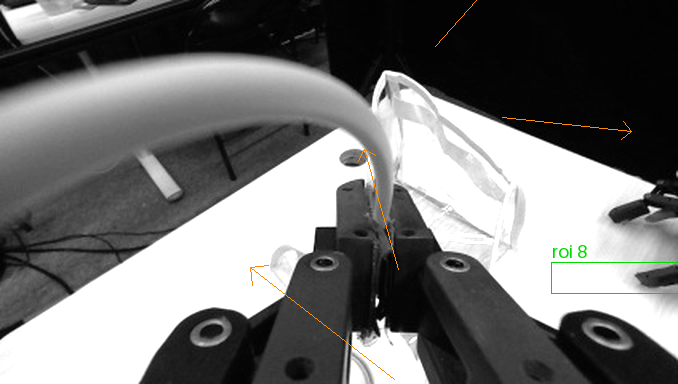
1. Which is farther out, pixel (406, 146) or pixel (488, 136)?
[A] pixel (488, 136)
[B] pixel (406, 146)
A
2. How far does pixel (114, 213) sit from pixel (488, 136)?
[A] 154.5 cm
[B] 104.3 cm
A
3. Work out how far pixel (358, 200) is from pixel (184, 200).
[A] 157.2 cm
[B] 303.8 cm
A
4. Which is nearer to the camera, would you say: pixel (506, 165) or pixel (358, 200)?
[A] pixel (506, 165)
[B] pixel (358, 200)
B
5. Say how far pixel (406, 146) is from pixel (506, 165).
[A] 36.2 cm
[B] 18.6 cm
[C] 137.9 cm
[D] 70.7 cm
B
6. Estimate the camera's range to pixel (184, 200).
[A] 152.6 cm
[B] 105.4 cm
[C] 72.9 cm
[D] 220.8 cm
A
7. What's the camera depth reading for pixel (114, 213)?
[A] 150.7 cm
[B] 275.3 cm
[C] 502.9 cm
A
